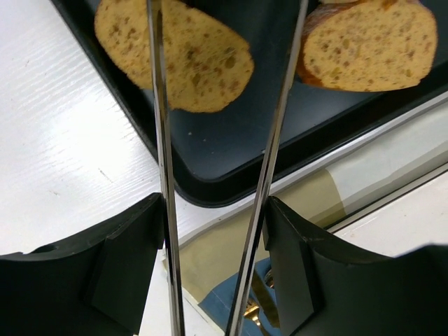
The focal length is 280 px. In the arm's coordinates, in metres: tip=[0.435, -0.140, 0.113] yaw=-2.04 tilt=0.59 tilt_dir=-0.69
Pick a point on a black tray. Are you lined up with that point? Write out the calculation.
Black tray: pixel (218, 147)
Spot straight below the gripper: (201, 155)
Gap right in the picture: about 0.015 m
Gap up in the picture: about 0.008 m
Picture right, in the arm's axes = (cos(yaw), sin(yaw)) = (cos(-2.04), sin(-2.04)) = (-0.452, -0.892)
Picture up, in the arm's axes = (-sin(yaw), cos(yaw)) = (0.892, -0.452)
Move = gap right * picture right + gap up * picture up = 0.015 * (-0.452, -0.892) + 0.008 * (0.892, -0.452) = (0.000, -0.017) m
New position = tip + move = (0.435, -0.140) + (0.000, -0.017) = (0.435, -0.157) m
Length of the move = sqrt(0.000^2 + (-0.017)^2) = 0.017 m
Lined up (within 0.02 m)? 0.017 < 0.02, so yes
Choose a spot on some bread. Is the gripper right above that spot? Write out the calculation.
Bread: pixel (208, 63)
Spot straight below the gripper: (201, 155)
Gap right in the picture: about 0.004 m
Gap up in the picture: about 0.074 m
Picture right, in the arm's axes = (cos(yaw), sin(yaw)) = (cos(-2.04), sin(-2.04)) = (-0.452, -0.892)
Picture up, in the arm's axes = (-sin(yaw), cos(yaw)) = (0.892, -0.452)
Move = gap right * picture right + gap up * picture up = 0.004 * (-0.452, -0.892) + 0.074 * (0.892, -0.452) = (0.064, -0.037) m
New position = tip + move = (0.435, -0.140) + (0.064, -0.037) = (0.499, -0.177) m
Length of the move = sqrt(0.064^2 + (-0.037)^2) = 0.074 m
Lined up (within 0.02 m)? 0.074 >= 0.02, so no
